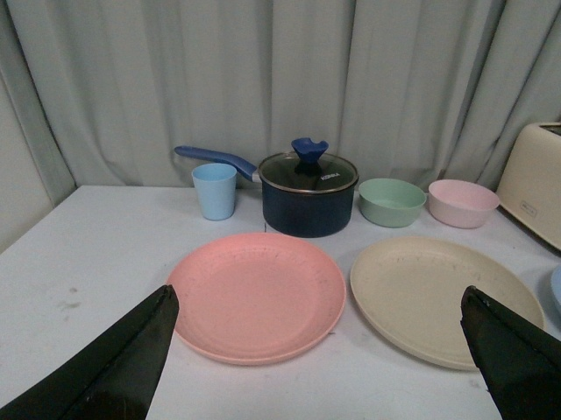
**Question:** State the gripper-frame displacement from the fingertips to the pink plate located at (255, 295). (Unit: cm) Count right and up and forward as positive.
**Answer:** -4.1, -25.2, +26.8

